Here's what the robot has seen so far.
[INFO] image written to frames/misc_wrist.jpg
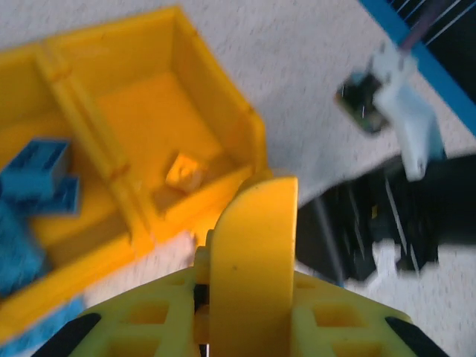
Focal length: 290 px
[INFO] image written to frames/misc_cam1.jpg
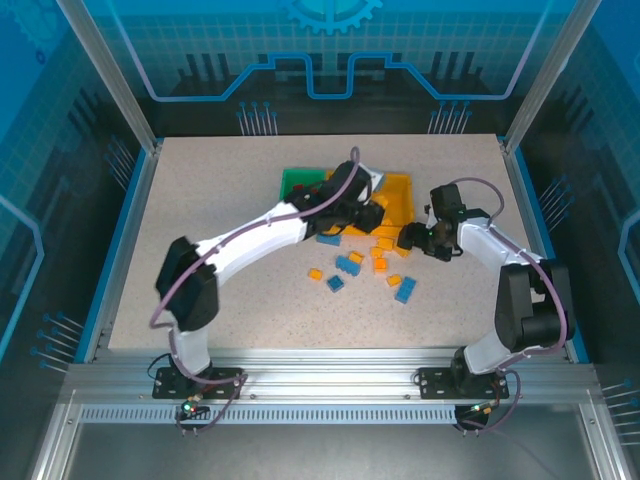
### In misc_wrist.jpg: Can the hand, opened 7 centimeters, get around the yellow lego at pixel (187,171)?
Yes

